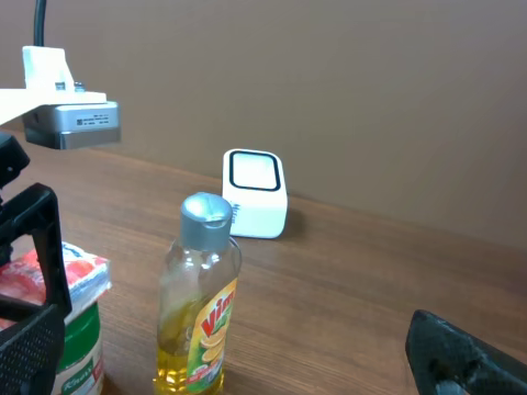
[request] left or right of the gripper, the bottle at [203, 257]?
[reply] left
[request] What's the along-axis gap between the gripper tips and the bottle (centimeters)?
[reply] 10.4
